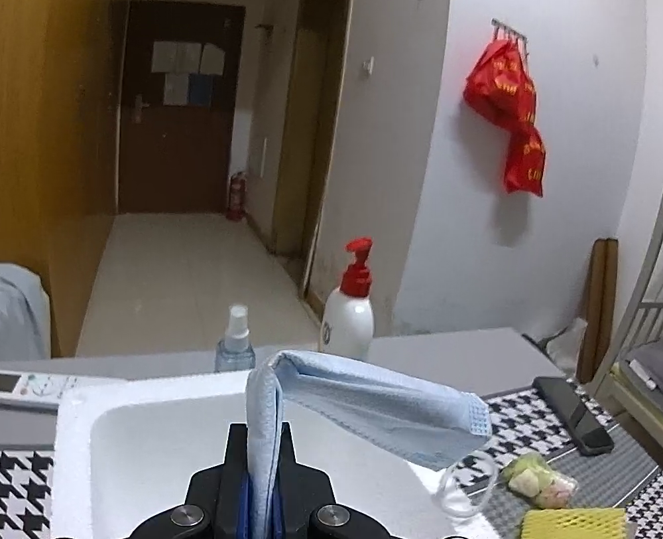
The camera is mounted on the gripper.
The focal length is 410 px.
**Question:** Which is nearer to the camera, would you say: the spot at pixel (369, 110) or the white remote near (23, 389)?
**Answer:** The white remote near (23, 389) is closer to the camera.

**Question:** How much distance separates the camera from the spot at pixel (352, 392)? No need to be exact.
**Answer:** Close to 0.11 metres.

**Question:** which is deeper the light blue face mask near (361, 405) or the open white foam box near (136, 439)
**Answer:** the open white foam box

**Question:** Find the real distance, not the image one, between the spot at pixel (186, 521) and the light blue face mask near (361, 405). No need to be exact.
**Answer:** approx 0.06 metres

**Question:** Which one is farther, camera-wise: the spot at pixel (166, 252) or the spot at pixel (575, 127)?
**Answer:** The spot at pixel (166, 252), I'd say.

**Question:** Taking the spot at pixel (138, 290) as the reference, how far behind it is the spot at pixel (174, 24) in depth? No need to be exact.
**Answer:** The spot at pixel (174, 24) is 0.81 metres farther back.

